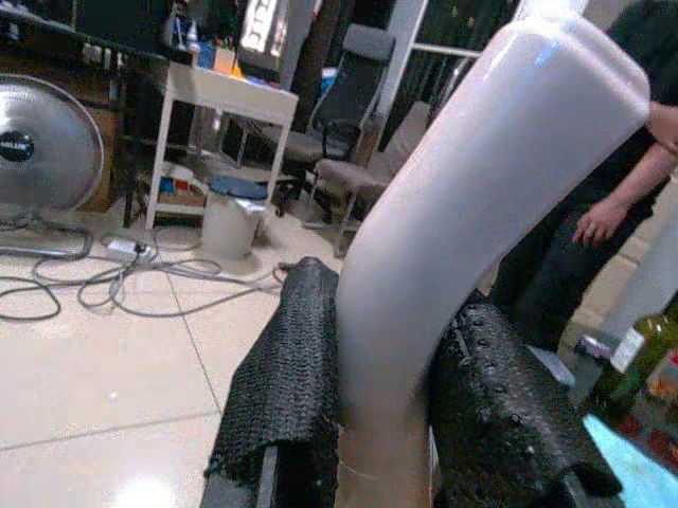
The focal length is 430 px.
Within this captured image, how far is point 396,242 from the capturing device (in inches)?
2.64

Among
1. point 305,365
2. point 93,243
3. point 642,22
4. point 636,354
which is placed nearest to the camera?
point 305,365

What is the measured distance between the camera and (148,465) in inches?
31.99

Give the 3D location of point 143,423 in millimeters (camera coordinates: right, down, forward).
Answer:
(-404, 362, 882)

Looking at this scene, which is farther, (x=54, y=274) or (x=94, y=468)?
(x=54, y=274)

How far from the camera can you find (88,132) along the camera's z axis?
1287 millimetres

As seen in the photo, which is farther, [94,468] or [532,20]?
[94,468]

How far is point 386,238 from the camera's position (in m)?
0.068

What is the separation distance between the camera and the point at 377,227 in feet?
0.230

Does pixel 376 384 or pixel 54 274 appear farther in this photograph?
pixel 54 274

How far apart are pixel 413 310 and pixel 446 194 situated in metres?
0.019

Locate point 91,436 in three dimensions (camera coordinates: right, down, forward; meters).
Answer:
(-0.481, 0.365, 0.828)

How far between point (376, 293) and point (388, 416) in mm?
23

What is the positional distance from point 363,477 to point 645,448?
80.3 centimetres

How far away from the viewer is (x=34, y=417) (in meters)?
0.828

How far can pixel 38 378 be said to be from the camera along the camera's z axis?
0.903 meters

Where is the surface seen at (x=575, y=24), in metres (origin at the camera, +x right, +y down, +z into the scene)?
(0.035, -0.033, 0.062)

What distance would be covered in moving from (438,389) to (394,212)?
31 millimetres

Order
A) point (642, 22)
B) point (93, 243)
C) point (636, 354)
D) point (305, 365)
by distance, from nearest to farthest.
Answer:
1. point (305, 365)
2. point (636, 354)
3. point (642, 22)
4. point (93, 243)

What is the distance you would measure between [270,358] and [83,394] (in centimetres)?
103.5

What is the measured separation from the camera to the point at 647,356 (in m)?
0.673

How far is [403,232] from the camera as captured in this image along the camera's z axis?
6.7 centimetres

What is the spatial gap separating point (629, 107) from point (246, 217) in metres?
1.520
